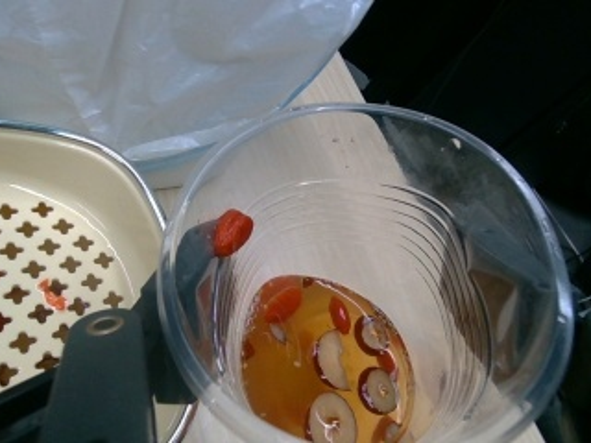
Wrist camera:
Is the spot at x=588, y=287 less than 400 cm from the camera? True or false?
true
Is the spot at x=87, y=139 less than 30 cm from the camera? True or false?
true
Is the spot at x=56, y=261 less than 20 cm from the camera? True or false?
true
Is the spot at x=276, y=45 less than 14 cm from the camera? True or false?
false
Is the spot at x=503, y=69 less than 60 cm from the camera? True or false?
false
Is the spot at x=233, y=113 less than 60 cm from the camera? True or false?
true
